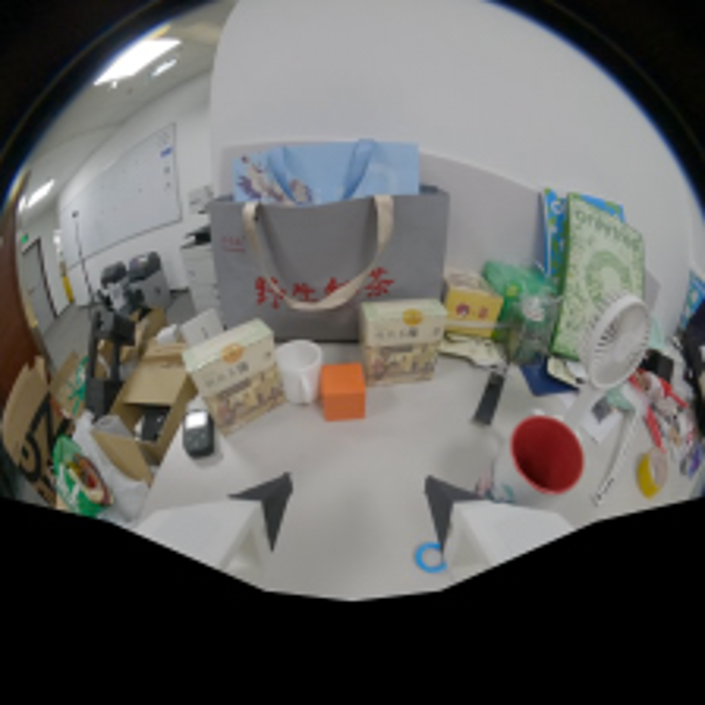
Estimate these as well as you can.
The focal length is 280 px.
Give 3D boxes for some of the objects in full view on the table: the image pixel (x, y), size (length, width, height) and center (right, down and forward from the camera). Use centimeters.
1. orange cube: [341, 385]; [4.8, 4.5, 5.3]; [-0.9, 5.1, 32.4] cm

